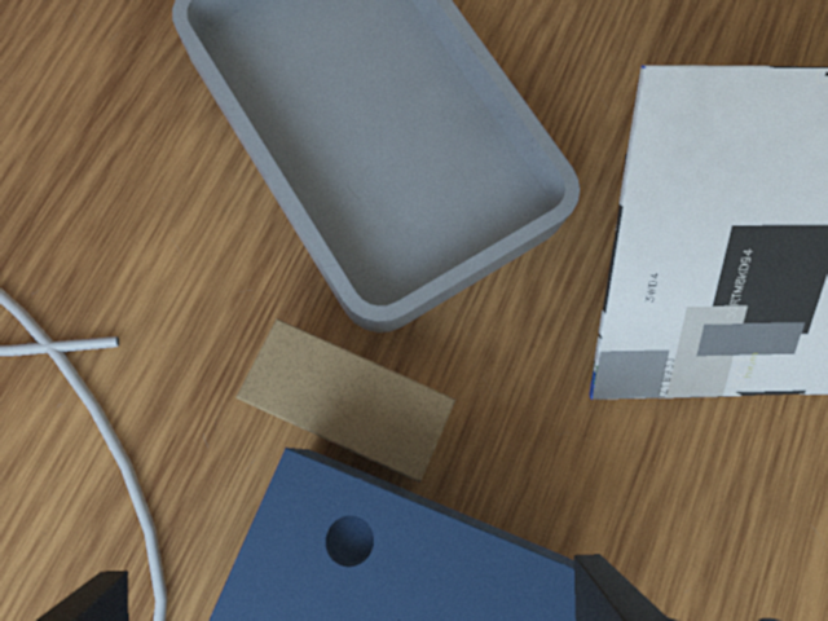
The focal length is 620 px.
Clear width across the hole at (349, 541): 1.7 cm
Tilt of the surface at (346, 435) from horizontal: 0 deg
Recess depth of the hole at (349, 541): 0.9 cm
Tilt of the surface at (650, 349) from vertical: 51 deg
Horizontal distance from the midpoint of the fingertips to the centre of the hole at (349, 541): 0.5 cm
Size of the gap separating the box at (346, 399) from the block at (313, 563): 0.6 cm
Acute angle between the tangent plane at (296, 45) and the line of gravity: 90 deg
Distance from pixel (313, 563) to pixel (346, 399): 7.1 cm
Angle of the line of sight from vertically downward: 14 deg
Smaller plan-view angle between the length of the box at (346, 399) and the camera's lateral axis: 24 deg
